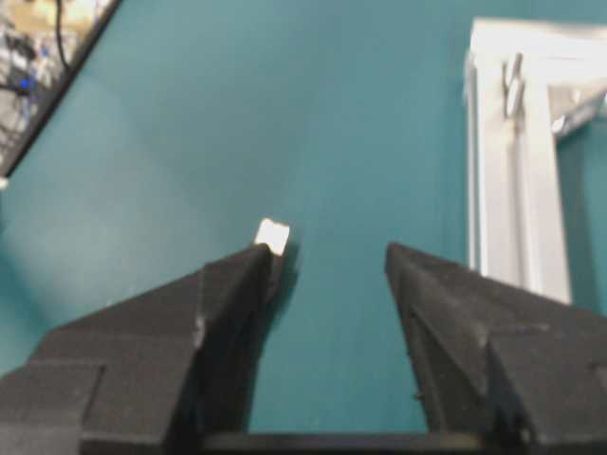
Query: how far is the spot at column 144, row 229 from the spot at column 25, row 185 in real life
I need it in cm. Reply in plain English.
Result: The spot at column 25, row 185 and the spot at column 144, row 229 are 6.9 cm apart.
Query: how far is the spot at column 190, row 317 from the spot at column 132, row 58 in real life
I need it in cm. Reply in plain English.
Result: The spot at column 132, row 58 and the spot at column 190, row 317 are 28.8 cm apart.
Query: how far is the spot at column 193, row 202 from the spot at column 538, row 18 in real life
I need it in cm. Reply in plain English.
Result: The spot at column 538, row 18 and the spot at column 193, row 202 are 21.7 cm apart.
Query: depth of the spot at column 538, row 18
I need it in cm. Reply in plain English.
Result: Along the camera's viewing axis, the spot at column 538, row 18 is 34.1 cm out.
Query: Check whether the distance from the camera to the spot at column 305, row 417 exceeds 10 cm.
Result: Yes.
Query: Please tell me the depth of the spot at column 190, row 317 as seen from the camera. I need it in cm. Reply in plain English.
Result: Along the camera's viewing axis, the spot at column 190, row 317 is 8.8 cm out.
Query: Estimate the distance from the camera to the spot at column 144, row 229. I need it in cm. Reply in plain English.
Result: In camera coordinates, the spot at column 144, row 229 has a depth of 27.5 cm.
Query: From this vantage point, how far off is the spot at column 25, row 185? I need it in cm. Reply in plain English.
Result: The spot at column 25, row 185 is at a depth of 29.4 cm.
